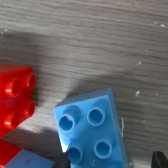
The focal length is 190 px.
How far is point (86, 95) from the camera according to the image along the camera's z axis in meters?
0.11

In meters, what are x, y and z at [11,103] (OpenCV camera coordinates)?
(-0.038, 0.009, 0.112)

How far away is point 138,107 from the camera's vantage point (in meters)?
0.12

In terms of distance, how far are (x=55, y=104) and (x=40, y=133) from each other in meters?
0.02

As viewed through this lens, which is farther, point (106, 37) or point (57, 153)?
point (57, 153)

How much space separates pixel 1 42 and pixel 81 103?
0.07 metres

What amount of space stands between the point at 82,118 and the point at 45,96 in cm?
3.7

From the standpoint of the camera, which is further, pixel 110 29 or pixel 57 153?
pixel 57 153

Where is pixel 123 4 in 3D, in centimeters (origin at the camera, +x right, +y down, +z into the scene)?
(2.4, -4.5, 10.5)

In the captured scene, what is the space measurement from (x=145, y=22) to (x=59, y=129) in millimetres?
73

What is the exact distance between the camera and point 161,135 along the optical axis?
114 millimetres

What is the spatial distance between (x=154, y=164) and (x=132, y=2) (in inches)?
3.21

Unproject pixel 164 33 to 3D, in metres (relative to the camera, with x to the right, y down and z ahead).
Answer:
(0.047, -0.027, 0.102)

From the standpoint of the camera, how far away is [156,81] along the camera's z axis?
0.11 meters

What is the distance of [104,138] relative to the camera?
0.328 ft

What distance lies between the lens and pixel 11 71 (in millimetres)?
111

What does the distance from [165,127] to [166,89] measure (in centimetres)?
2.2

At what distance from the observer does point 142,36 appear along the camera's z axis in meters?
0.11

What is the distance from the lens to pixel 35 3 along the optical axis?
12.0 cm

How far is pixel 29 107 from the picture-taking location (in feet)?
0.41
